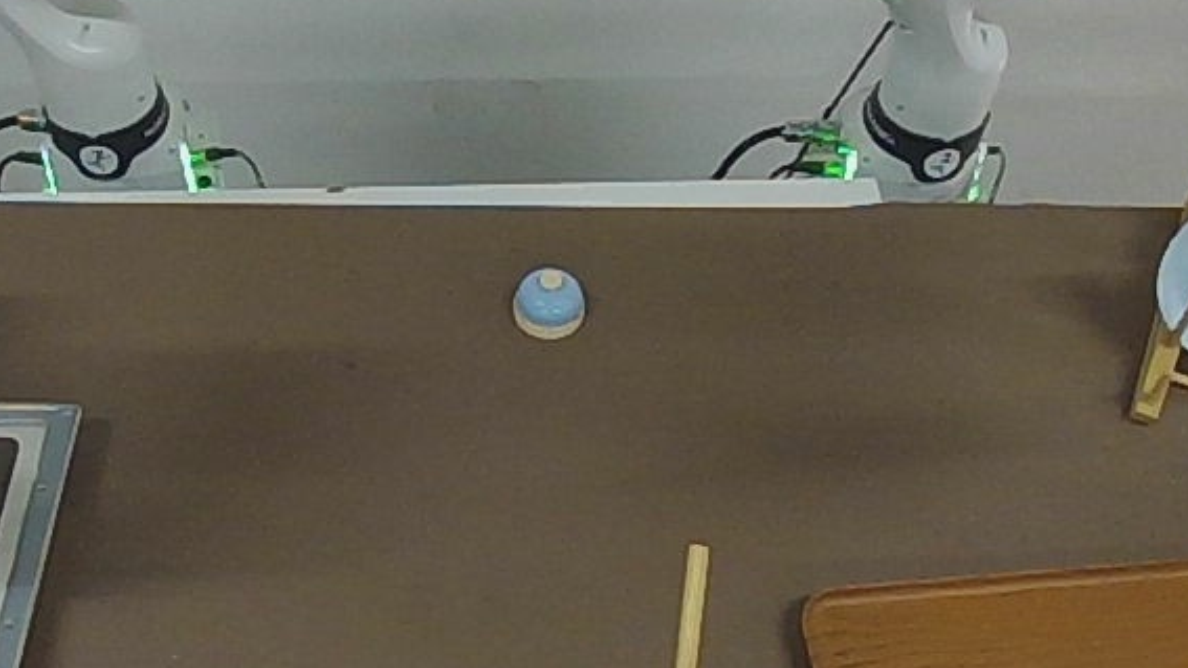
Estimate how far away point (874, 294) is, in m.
1.185
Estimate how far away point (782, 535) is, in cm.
103.4
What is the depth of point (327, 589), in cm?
99.6
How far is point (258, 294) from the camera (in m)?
1.174
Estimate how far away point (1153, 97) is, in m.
1.954
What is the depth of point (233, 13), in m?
1.770
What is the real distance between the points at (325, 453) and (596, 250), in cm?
33.4
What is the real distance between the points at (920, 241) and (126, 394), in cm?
74.0
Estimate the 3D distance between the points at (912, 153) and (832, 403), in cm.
35.2
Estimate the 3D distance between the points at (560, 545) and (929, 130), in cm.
60.6
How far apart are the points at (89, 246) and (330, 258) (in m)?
0.226
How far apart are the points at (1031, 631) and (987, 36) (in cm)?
57.3
